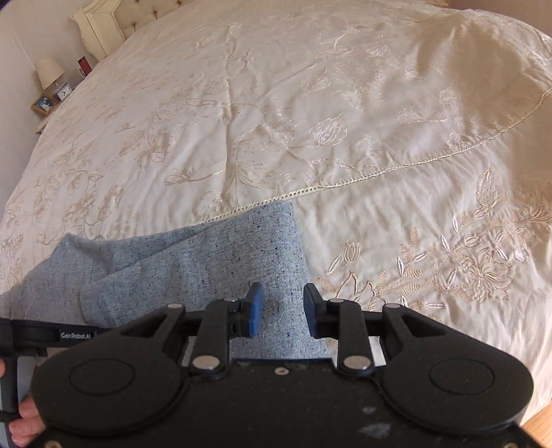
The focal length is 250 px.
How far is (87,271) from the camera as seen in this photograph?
0.845 ft

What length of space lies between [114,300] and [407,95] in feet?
1.706

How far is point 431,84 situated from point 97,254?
2.011 ft

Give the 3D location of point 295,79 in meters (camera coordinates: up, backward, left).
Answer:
(0.278, -0.423, -0.019)

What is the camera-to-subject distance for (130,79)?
64.6 centimetres

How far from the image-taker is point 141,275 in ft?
0.689

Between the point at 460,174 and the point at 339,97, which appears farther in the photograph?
the point at 339,97

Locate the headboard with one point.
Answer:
(103,24)

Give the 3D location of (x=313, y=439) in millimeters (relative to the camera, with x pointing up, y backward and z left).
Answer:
(-39, -34, -5)

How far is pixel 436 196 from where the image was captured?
0.859 feet

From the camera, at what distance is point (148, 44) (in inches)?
34.21

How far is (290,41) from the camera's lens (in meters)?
0.543

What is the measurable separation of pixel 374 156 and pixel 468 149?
0.507ft

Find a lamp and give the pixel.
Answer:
(49,74)

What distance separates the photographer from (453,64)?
34.6cm

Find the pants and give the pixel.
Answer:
(241, 248)

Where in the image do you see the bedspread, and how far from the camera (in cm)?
(310,120), 35.2 cm

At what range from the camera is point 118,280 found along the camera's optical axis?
8.70 inches

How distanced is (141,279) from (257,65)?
1.628 feet

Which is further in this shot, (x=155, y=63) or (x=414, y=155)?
(x=155, y=63)

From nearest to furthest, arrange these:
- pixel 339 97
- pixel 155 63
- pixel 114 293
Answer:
pixel 114 293
pixel 339 97
pixel 155 63
